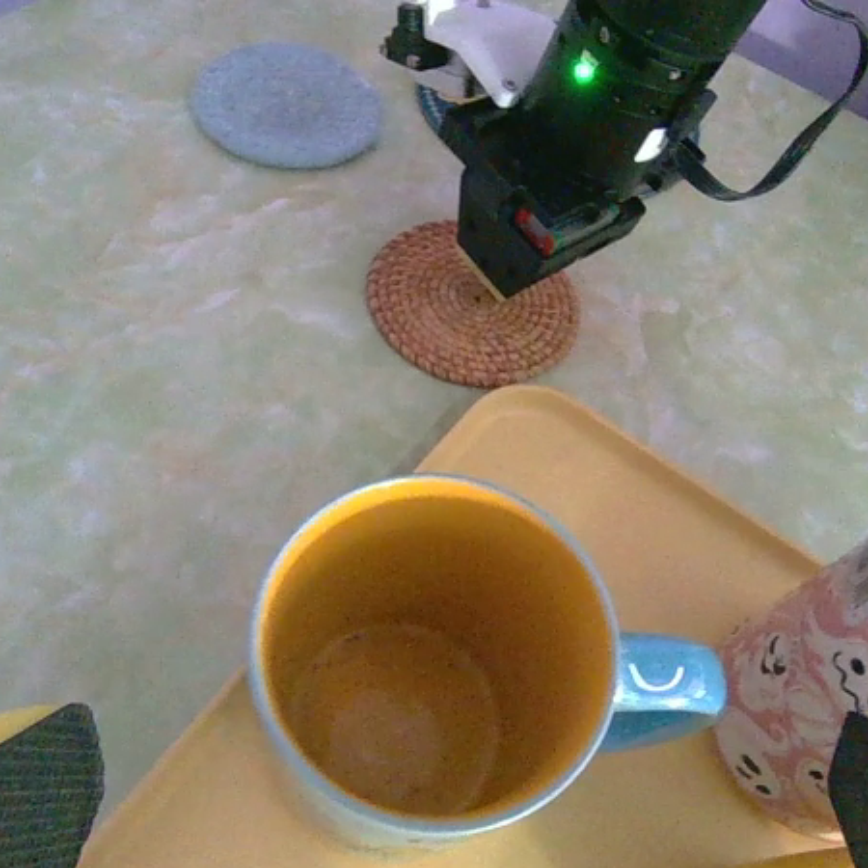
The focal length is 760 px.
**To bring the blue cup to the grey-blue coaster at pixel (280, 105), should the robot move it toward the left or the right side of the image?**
left

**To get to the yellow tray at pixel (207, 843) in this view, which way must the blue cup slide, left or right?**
left

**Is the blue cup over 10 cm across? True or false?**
False.

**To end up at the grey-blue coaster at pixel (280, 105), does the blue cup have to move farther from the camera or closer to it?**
farther

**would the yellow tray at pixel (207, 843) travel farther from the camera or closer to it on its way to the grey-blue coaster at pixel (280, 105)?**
farther

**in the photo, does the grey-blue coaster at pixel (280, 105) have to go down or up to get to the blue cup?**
down

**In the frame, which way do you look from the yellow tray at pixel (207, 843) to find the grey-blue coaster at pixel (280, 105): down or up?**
up

